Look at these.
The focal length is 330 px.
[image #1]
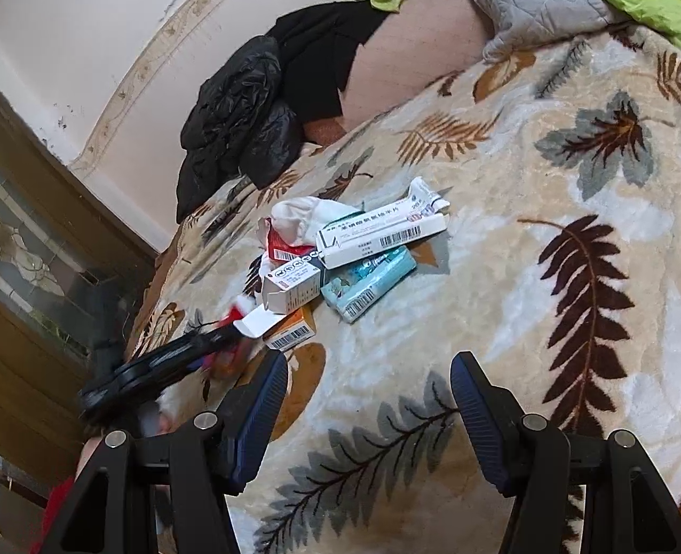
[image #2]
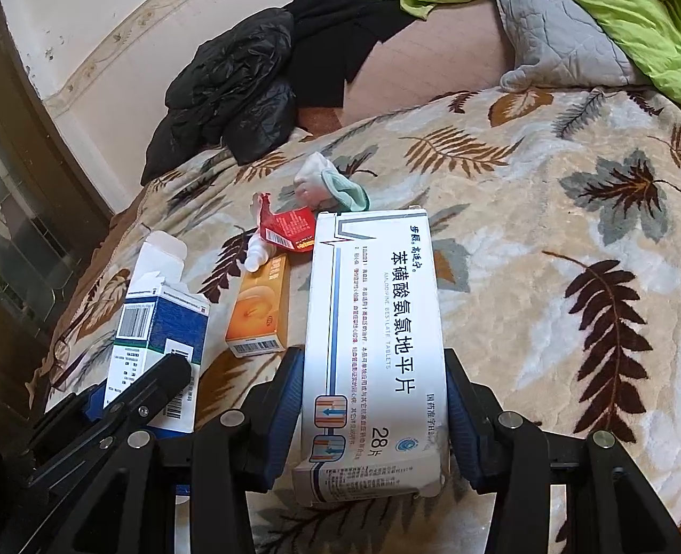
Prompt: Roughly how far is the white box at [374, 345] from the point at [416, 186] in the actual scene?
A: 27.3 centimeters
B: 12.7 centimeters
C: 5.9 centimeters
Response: A

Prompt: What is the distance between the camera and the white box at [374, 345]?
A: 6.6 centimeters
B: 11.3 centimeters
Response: B

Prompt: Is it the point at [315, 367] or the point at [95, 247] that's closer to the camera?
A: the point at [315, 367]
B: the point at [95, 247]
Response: A

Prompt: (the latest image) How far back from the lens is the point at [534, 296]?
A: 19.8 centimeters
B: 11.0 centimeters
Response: A

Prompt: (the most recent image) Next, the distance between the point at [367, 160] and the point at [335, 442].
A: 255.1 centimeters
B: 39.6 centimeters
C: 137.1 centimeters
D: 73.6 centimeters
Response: B

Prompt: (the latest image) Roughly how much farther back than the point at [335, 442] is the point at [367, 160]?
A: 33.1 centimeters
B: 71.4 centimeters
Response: A

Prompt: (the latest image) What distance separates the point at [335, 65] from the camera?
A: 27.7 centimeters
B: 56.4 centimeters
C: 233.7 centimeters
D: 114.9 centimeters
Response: B

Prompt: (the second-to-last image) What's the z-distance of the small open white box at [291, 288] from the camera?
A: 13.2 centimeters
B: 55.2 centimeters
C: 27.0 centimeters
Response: C

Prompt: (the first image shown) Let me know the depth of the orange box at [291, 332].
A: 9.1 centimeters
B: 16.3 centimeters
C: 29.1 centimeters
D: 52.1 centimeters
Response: C

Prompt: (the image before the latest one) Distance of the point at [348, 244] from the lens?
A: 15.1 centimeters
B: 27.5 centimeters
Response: B

